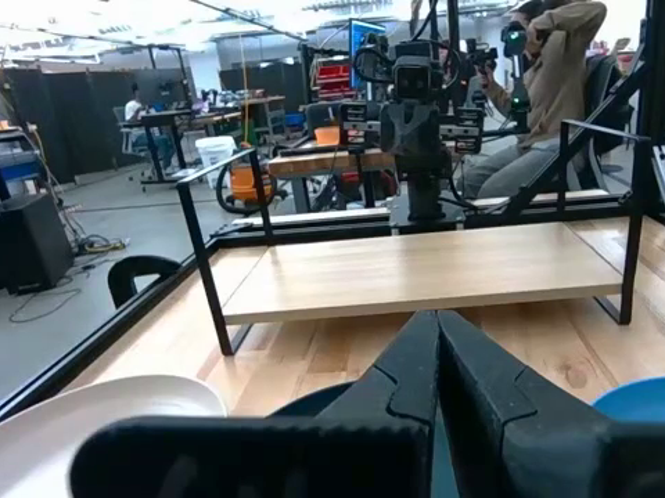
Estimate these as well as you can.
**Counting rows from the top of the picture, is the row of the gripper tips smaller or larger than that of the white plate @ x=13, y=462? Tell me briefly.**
The row number is smaller for the gripper tips.

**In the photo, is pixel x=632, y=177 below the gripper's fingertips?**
No.

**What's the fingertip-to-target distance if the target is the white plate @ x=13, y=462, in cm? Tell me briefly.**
About 39.6 centimeters.

